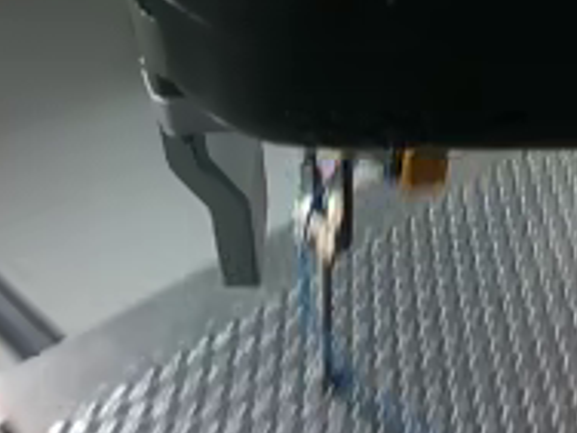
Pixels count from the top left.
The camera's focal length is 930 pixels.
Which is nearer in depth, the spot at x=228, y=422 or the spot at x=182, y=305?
the spot at x=228, y=422
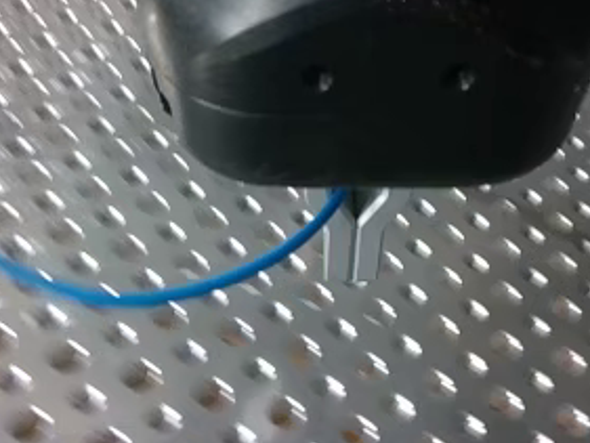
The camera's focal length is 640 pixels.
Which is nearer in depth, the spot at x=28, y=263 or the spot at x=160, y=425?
the spot at x=160, y=425
